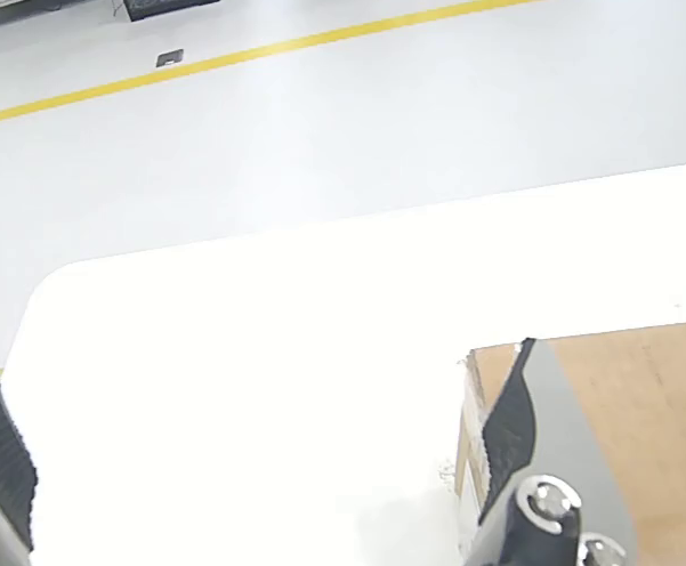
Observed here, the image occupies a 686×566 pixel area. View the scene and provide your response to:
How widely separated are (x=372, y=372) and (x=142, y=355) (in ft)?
0.697

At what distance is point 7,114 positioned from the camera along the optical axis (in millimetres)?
2166

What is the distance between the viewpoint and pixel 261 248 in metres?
0.563

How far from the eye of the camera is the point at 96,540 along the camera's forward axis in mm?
374

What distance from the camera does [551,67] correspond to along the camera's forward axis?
72.83 inches

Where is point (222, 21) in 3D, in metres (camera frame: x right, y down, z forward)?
(-0.533, -1.167, 2.423)

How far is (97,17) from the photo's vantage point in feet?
8.820

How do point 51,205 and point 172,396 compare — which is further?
point 51,205

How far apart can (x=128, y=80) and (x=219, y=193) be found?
37.63 inches

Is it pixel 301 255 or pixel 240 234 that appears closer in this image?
pixel 301 255

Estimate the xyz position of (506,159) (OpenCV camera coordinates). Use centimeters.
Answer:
(43.4, -33.2, 158.7)

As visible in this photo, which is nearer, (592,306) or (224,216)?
(592,306)

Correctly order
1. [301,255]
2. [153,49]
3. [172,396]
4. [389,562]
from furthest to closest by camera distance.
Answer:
[153,49], [301,255], [172,396], [389,562]

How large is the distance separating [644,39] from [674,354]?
199.2 cm

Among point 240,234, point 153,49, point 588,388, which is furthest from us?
point 153,49

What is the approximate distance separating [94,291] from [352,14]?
2059 mm

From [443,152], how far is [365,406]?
1.317 metres

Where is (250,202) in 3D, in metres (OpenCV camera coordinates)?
(-0.266, -0.234, 1.582)

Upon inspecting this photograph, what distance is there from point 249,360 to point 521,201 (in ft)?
1.001

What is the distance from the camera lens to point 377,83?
1911 mm

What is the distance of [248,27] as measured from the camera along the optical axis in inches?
91.93

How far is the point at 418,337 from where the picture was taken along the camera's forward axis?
0.474 meters

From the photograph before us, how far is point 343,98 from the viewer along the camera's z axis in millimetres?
1881
